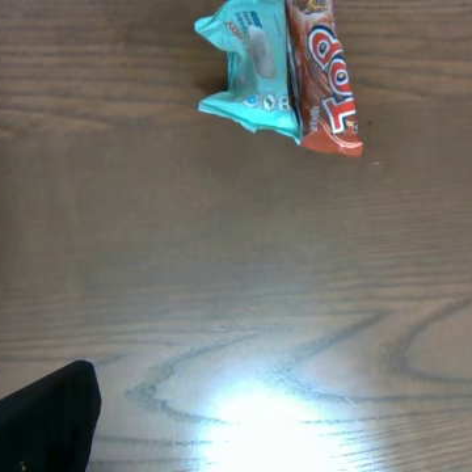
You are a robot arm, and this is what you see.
Query: Is the teal packet beyond where the jaws end up after a 20 cm advance along their pointing direction? Answer yes or no.
Result: yes
Query: sideways + vertical offset from gripper axis to the teal packet
Result: 4.0 cm left, 7.1 cm up
